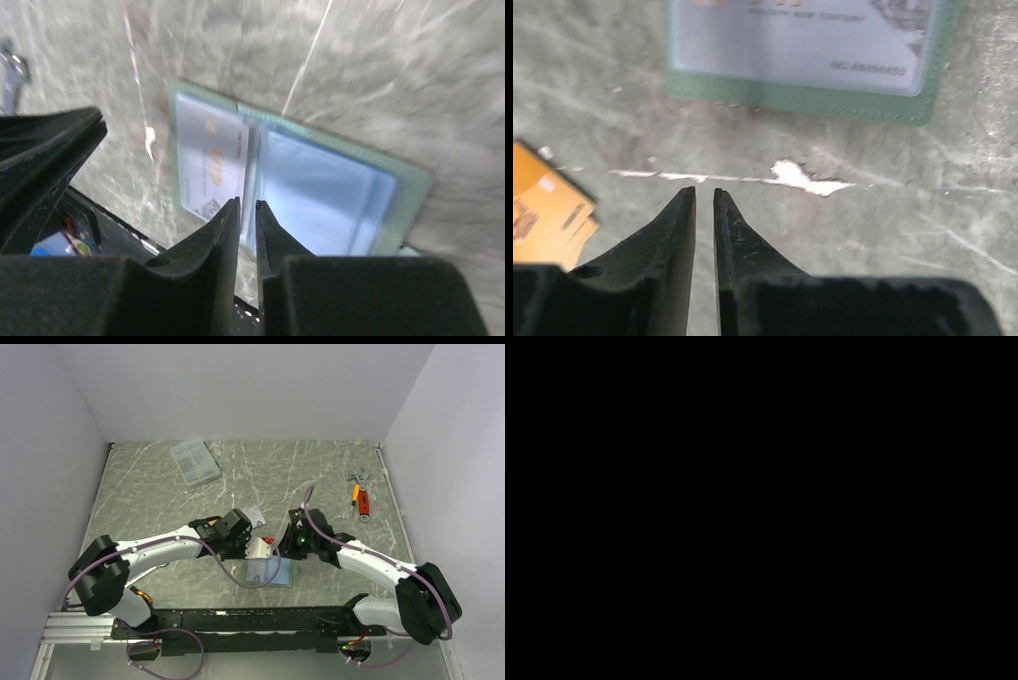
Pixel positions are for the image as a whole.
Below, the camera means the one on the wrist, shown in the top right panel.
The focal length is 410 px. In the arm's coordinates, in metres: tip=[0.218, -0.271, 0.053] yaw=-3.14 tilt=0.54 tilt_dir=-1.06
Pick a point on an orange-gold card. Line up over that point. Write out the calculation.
Orange-gold card: pixel (530, 218)
Where the gripper would land: (732, 154)
Error right in the image ≈ -0.118 m
Error up in the image ≈ -0.056 m
Image right, in the arm's axes = (cos(yaw), sin(yaw)) = (cos(-3.14), sin(-3.14)) = (-1.000, -0.002)
Image up, in the arm's axes = (-sin(yaw), cos(yaw)) = (0.002, -1.000)
Move = error right × image right + error up × image up = -0.118 × (-1.000, -0.002) + (-0.056) × (0.002, -1.000) = (0.118, 0.056) m
Target = tip + move = (0.218, -0.271) + (0.118, 0.056) = (0.336, -0.215) m
Length of the move = √(0.118² + 0.056²) = 0.131 m
Lined up before moving (within 0.02 m)? 0.131 ≥ 0.02, so no
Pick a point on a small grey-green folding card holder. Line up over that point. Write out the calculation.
Small grey-green folding card holder: pixel (804, 102)
Where the gripper would land: (732, 154)
Error right in the image ≈ 0.030 m
Error up in the image ≈ 0.027 m
Image right, in the arm's axes = (cos(yaw), sin(yaw)) = (cos(-3.14), sin(-3.14)) = (-1.000, -0.002)
Image up, in the arm's axes = (-sin(yaw), cos(yaw)) = (0.002, -1.000)
Move = error right × image right + error up × image up = 0.030 × (-1.000, -0.002) + 0.027 × (0.002, -1.000) = (-0.030, -0.027) m
Target = tip + move = (0.218, -0.271) + (-0.030, -0.027) = (0.188, -0.298) m
Length of the move = √((-0.030)² + (-0.027)²) = 0.040 m
Lined up before moving (within 0.02 m)? 0.040 ≥ 0.02, so no
